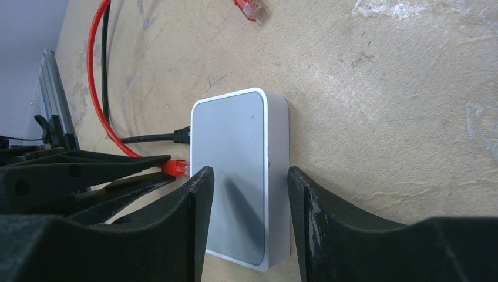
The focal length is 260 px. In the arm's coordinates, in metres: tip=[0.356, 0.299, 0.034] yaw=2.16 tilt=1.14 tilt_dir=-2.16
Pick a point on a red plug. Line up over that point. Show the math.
Red plug: at (175, 167)
Spot straight below the gripper: (250, 189)
Offset right in the image ~ -0.081 m
Offset up in the image ~ 0.017 m
Image right, in the arm's axes = (cos(yaw), sin(yaw)) = (cos(2.16), sin(2.16)) = (-0.556, 0.831)
Image up, in the arm's axes = (-sin(yaw), cos(yaw)) = (-0.831, -0.556)
Move = offset right * image right + offset up * image up = -0.081 * (-0.556, 0.831) + 0.017 * (-0.831, -0.556) = (0.031, -0.077) m
New position = tip + move = (0.356, 0.299) + (0.031, -0.077) = (0.387, 0.222) m
Length of the move = sqrt(0.031**2 + (-0.077)**2) = 0.083 m
Lined up already (within 0.02 m)? 0.083 >= 0.02, so no
